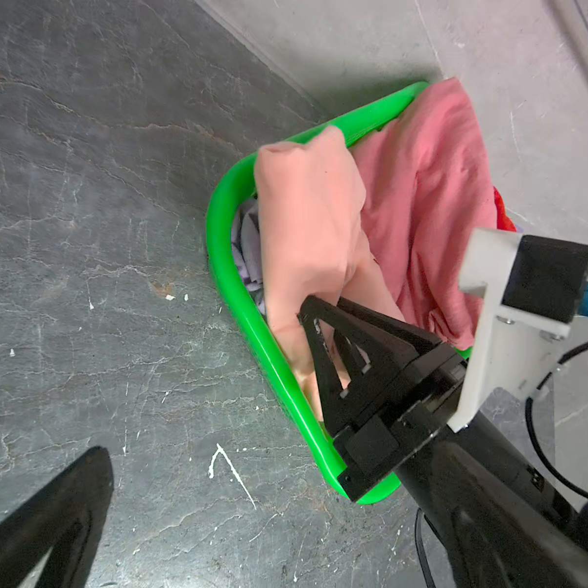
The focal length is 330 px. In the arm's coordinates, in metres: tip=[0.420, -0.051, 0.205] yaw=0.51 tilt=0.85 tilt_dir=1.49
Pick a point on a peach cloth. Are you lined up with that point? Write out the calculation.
Peach cloth: pixel (317, 258)
Spot straight below the gripper: (133, 402)
Offset right in the image ≈ 0.079 m
Offset up in the image ≈ 0.089 m
Image right, in the arm's axes = (cos(yaw), sin(yaw)) = (cos(0.51), sin(0.51)) = (0.873, 0.488)
Image up, in the arm's axes = (-sin(yaw), cos(yaw)) = (-0.488, 0.873)
Move = offset right × image right + offset up × image up = 0.079 × (0.873, 0.488) + 0.089 × (-0.488, 0.873) = (0.026, 0.116) m
Goal = tip + move = (0.420, -0.051) + (0.026, 0.116) = (0.446, 0.065) m
Length of the move = √(0.026² + 0.116²) = 0.119 m
Lined up (within 0.02 m)? 0.119 ≥ 0.02, so no
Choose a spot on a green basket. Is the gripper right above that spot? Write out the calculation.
Green basket: pixel (235, 188)
Spot straight below the gripper: (133, 402)
Offset right in the image ≈ 0.035 m
Offset up in the image ≈ 0.134 m
Image right, in the arm's axes = (cos(yaw), sin(yaw)) = (cos(0.51), sin(0.51)) = (0.873, 0.488)
Image up, in the arm's axes = (-sin(yaw), cos(yaw)) = (-0.488, 0.873)
Move = offset right × image right + offset up × image up = 0.035 × (0.873, 0.488) + 0.134 × (-0.488, 0.873) = (-0.035, 0.134) m
Goal = tip + move = (0.420, -0.051) + (-0.035, 0.134) = (0.385, 0.083) m
Length of the move = √((-0.035)² + 0.134²) = 0.138 m
Lined up (within 0.02 m)? 0.138 ≥ 0.02, so no
